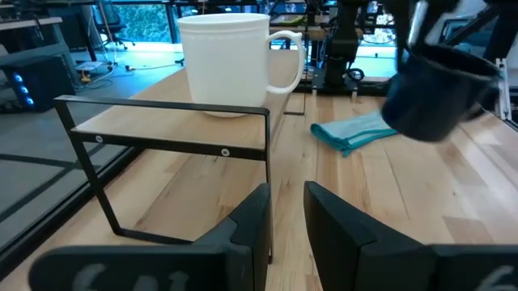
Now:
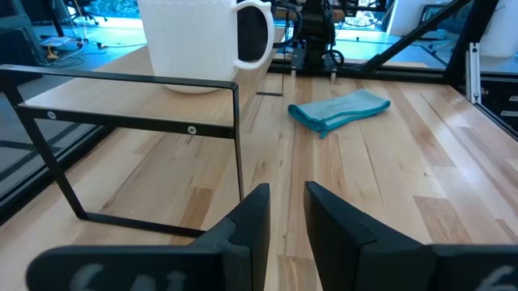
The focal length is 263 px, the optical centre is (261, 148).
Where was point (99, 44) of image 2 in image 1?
[127, 66]
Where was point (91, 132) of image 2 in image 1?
[125, 152]
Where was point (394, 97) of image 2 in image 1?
hidden
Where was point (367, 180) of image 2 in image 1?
[393, 200]
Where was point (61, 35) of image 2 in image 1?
[94, 59]
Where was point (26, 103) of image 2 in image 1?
[77, 128]
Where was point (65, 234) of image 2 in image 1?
hidden
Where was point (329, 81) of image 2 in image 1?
[350, 99]
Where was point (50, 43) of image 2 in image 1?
[84, 67]
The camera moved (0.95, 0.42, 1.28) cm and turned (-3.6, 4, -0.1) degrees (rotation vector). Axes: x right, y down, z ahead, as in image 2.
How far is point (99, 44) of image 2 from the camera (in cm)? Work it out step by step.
Match in image 1: (127, 66)
Lens distortion: small
With the camera's turn undone = (127, 66) rotated by (3.6, -4, 0.1) degrees = (100, 43)
Disparity in x = 100 - 99 = 1 px, too small to triangulate
Depth ≈ 387.3 cm
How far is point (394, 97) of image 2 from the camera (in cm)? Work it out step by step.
Match in image 1: hidden, so can't triangulate
Depth ≈ 62.6 cm
